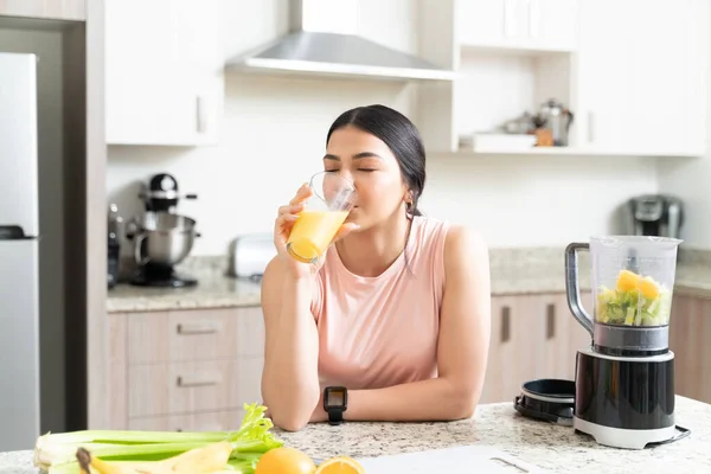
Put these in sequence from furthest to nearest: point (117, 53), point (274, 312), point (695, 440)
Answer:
point (117, 53)
point (274, 312)
point (695, 440)

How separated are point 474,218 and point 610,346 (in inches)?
104

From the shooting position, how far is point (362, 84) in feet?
12.9

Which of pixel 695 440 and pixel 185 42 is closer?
pixel 695 440

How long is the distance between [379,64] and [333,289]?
1.73 m

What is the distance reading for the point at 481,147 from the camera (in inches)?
147

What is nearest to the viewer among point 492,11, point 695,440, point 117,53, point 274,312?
point 695,440

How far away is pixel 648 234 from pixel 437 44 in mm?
1354

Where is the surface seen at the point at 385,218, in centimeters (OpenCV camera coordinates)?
(6, -4, 187)

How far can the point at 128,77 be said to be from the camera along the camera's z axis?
3.21m

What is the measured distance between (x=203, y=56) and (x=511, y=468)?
90.9 inches

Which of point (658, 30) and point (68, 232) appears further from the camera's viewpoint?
point (658, 30)

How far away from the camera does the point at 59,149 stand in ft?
10.8

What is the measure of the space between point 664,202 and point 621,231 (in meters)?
0.27

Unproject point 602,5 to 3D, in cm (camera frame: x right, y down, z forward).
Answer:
(105, -98, 405)

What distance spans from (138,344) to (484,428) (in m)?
1.69

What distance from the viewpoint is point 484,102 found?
13.5 ft

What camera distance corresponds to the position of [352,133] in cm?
184

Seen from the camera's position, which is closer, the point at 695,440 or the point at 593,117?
the point at 695,440

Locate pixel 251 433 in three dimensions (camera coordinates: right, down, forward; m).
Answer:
(-0.14, 0.27, 1.30)

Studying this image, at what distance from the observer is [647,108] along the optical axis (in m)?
4.11

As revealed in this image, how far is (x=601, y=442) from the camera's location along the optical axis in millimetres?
1548

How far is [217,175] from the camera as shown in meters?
3.71
